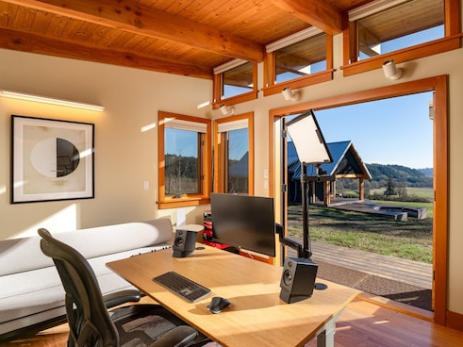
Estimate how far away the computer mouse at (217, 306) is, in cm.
131.7
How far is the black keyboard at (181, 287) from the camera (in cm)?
155.4
